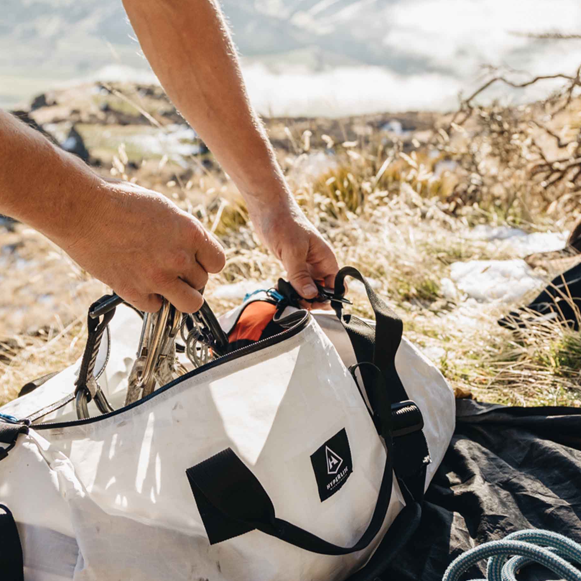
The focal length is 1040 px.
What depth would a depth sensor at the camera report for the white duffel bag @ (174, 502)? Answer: 88.3 cm
